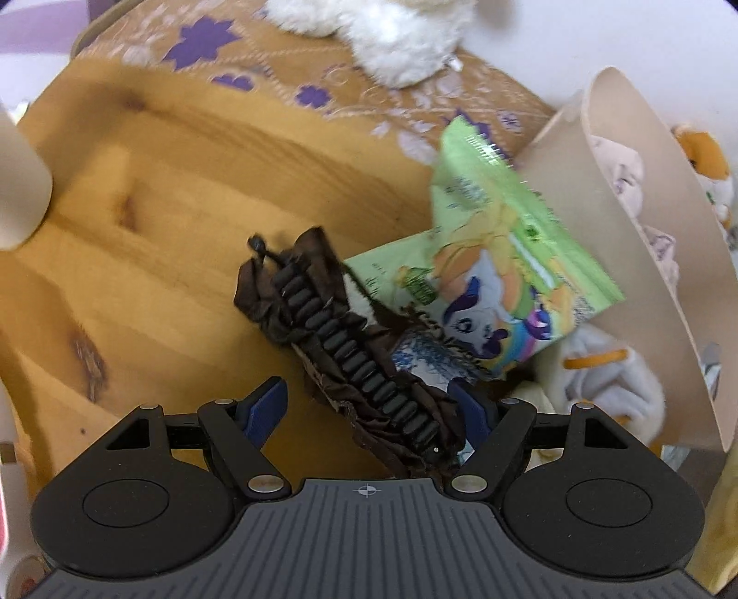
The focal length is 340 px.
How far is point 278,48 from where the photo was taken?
0.710ft

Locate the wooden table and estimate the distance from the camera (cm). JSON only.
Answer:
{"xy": [152, 221], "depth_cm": 16.6}

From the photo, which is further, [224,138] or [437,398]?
[224,138]

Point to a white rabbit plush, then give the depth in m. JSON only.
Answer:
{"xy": [392, 41], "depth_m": 0.183}

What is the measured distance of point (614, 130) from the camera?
222 millimetres

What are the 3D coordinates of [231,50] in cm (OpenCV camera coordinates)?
(-10.9, -20.1, 20.4)

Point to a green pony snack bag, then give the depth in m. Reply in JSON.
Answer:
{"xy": [498, 272], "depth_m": 0.132}

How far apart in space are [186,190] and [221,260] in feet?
0.17

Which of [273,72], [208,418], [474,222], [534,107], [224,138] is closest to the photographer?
[208,418]

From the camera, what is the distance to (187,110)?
0.18m

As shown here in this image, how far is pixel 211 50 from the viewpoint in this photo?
0.20m

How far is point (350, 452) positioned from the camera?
0.17 m

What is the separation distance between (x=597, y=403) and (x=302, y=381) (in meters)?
0.17

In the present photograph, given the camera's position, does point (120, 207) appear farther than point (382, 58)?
No

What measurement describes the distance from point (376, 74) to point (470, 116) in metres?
0.09

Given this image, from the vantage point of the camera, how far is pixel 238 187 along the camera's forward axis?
18.6 cm

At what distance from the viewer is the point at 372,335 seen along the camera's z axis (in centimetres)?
13.6

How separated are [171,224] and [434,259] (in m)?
0.14

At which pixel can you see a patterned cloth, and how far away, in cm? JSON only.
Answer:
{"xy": [258, 82], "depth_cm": 20.4}

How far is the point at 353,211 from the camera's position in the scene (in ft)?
0.67

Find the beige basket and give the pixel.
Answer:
(645, 230)

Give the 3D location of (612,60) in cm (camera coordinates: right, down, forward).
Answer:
(25.6, -25.3, 22.0)

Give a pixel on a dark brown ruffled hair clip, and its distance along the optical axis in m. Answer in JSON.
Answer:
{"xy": [350, 350], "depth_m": 0.131}
